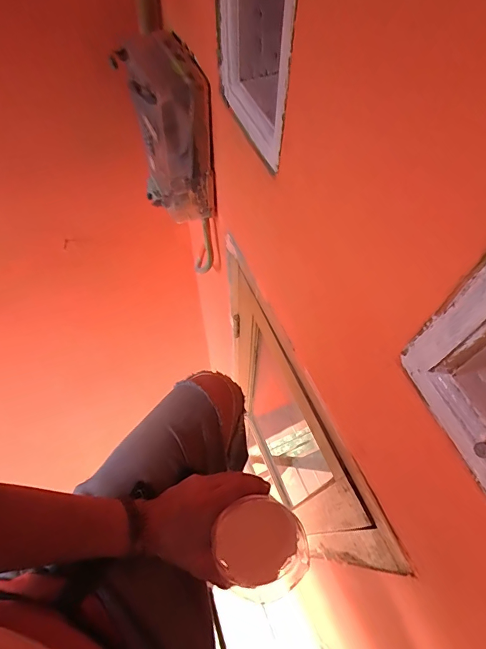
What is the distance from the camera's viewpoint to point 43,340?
1.074 m

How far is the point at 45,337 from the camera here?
1071 millimetres

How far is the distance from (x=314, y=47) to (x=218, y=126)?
0.832 feet

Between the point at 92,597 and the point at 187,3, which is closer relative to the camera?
the point at 92,597

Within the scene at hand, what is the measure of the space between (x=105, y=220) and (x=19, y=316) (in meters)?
0.366

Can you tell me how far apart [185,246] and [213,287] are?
20.7 centimetres

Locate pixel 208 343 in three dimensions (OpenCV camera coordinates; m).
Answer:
(-0.122, 0.068, 1.408)

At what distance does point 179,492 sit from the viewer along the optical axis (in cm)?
43.2

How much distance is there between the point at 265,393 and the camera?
2512 mm

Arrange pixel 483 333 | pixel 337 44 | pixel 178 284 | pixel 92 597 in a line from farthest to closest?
pixel 178 284 → pixel 92 597 → pixel 337 44 → pixel 483 333

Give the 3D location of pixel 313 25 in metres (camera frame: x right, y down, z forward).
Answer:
(0.048, -0.204, 0.269)

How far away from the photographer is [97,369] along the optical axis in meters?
1.251

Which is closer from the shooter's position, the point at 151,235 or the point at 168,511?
the point at 168,511

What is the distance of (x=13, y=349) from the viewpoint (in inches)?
41.15

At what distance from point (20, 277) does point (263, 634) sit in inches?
33.13

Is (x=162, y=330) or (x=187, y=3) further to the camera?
(x=162, y=330)

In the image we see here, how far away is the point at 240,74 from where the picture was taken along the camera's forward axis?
0.406m

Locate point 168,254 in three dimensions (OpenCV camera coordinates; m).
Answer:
(-0.200, -0.190, 1.065)

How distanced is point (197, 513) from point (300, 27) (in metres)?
0.422

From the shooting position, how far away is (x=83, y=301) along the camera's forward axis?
1037 mm

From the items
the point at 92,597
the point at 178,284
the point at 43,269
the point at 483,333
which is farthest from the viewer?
the point at 178,284

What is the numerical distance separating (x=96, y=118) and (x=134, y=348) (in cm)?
86.9

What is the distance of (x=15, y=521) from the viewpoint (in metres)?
0.357
